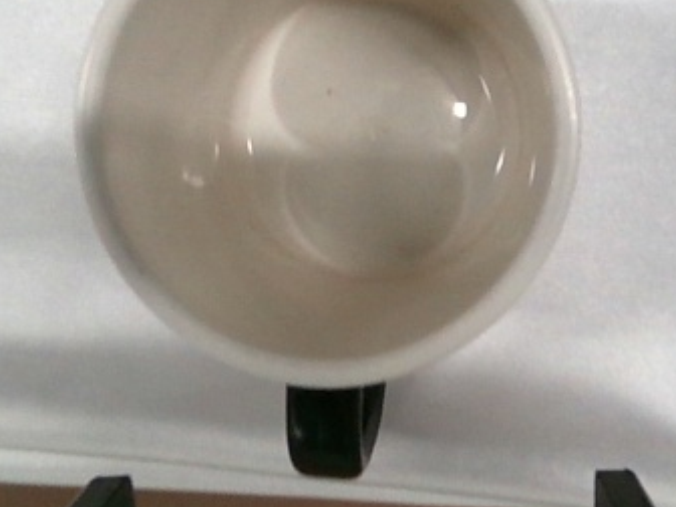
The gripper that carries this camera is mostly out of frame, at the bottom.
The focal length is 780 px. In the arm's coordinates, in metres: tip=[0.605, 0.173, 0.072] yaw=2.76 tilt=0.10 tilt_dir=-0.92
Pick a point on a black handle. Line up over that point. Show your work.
Black handle: at (330, 427)
Spot straight below the gripper: (386, 426)
Gap right in the image ≈ -0.011 m
Gap up in the image ≈ 0.006 m
Image right, in the arm's axes = (cos(yaw), sin(yaw)) = (cos(2.76), sin(2.76)) = (-0.928, 0.372)
Image up, in the arm's axes = (-sin(yaw), cos(yaw)) = (-0.372, -0.928)
Move = gap right · image right + gap up · image up = -0.011 · (-0.928, 0.372) + 0.006 · (-0.372, -0.928) = (0.008, -0.010) m
Goal = tip + move = (0.605, 0.173) + (0.008, -0.010) = (0.613, 0.163) m
Distance to move = √(0.008² + (-0.010)²) = 0.013 m
Lined up to begin with (within 0.02 m)? 0.013 < 0.02, so yes
